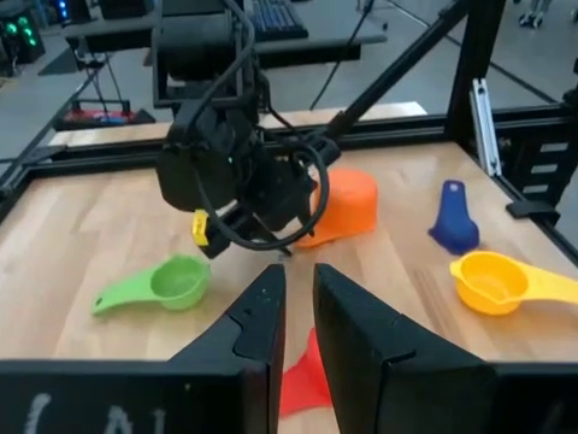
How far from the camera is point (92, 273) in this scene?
459mm

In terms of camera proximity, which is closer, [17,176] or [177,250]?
[177,250]

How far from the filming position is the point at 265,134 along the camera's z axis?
683 mm

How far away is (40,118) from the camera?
3108 mm

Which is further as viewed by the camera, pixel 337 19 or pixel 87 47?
pixel 337 19

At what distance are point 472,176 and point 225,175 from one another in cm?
44.9

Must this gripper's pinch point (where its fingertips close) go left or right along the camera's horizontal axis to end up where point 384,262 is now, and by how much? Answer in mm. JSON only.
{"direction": "right", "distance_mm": 108}

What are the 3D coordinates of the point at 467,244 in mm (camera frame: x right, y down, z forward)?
(209, 32, 472)

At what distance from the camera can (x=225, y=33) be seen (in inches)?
12.10

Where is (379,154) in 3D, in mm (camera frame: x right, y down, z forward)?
(151, -104, 667)

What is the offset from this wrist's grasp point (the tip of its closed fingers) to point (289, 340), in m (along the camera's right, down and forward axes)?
(-0.003, 0.101, 0.271)

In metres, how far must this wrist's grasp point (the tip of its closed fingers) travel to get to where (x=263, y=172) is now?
0.27

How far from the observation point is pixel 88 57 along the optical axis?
986 mm

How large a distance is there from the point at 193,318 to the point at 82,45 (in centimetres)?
86.6

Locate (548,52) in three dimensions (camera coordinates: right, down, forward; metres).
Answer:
(2.368, -1.505, 3.727)

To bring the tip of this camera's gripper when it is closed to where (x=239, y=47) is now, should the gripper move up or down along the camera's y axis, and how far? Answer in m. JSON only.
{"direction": "up", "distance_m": 0.155}

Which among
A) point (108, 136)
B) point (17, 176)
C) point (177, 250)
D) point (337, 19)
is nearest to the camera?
point (177, 250)

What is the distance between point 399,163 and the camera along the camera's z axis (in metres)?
0.64

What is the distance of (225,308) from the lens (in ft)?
1.36

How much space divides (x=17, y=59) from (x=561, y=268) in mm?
5640

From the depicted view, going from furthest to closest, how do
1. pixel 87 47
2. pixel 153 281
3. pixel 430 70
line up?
pixel 430 70, pixel 87 47, pixel 153 281

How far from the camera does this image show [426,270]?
45.3 cm

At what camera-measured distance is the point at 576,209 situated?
6.426ft

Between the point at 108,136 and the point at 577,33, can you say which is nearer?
the point at 108,136

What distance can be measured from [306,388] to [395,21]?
4.61m

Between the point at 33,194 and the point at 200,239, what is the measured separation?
0.38 metres

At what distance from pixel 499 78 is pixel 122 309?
3.73 metres
